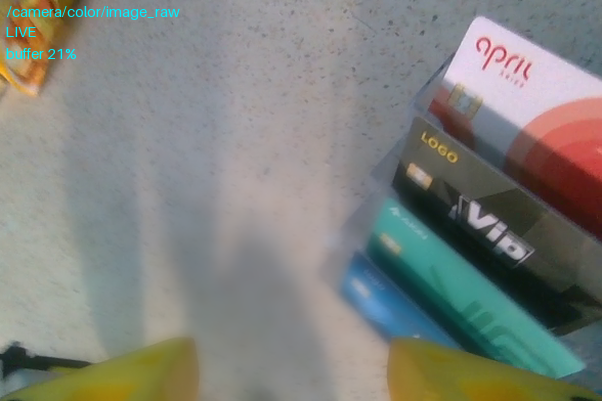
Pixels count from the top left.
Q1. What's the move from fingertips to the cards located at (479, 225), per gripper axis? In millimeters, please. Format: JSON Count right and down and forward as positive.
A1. {"right_mm": 68, "down_mm": -3, "forward_mm": 59}

